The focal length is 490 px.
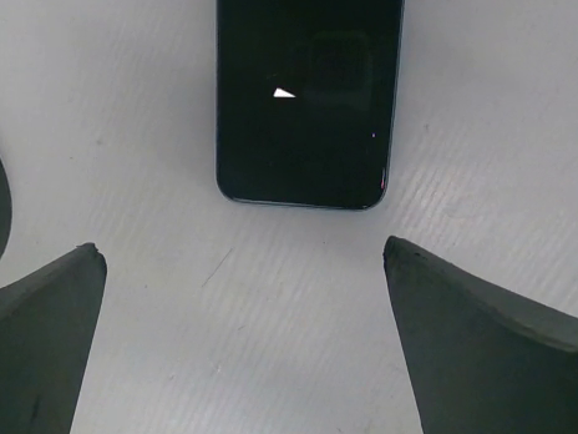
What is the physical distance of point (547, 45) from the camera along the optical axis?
0.626 ft

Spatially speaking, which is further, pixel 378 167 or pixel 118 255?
pixel 118 255

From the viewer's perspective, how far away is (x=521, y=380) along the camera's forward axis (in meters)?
0.080

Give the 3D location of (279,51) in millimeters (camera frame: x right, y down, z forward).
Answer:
(-4, -65, 190)

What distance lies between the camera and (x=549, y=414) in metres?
0.073

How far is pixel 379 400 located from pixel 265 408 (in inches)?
2.14

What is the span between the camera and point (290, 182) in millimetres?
204

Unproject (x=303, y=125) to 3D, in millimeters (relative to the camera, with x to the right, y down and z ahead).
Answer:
(6, -37, 197)

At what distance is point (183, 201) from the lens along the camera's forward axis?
0.215 meters

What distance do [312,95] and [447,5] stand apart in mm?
62

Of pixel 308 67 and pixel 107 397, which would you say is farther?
pixel 107 397

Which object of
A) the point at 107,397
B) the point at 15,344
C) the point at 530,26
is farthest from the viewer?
the point at 107,397

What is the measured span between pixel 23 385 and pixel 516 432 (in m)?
0.090

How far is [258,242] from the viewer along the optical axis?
21.9cm

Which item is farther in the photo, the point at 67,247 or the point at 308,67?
the point at 67,247

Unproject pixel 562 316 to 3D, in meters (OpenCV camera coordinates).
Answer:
(0.048, 0.017, 0.090)

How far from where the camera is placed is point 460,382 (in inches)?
4.02

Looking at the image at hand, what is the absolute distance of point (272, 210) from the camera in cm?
21.4

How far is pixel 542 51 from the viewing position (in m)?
0.191

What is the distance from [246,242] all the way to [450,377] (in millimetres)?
126

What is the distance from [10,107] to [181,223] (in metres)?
0.094

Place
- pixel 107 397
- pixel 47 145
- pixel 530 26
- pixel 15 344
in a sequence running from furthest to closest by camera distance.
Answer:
pixel 107 397 → pixel 47 145 → pixel 530 26 → pixel 15 344
